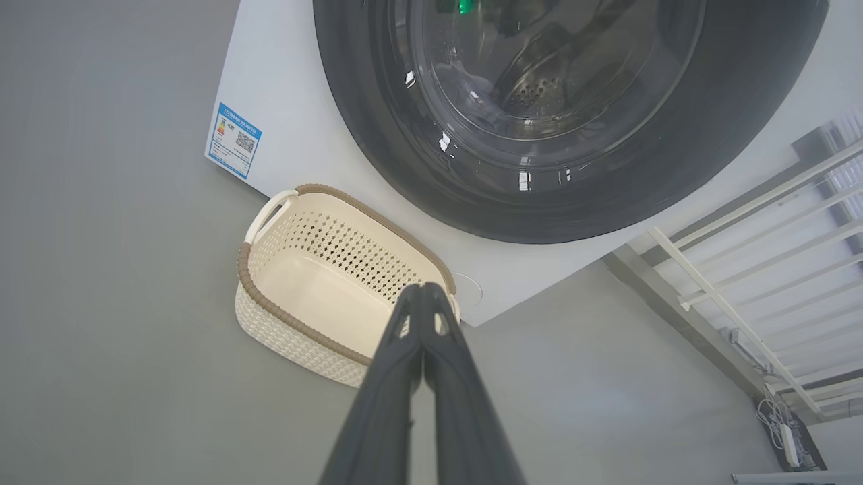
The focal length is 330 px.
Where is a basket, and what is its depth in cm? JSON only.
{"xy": [331, 260], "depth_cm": 53.3}
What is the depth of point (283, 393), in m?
0.400
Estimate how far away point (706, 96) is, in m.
0.303
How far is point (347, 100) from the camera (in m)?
0.359
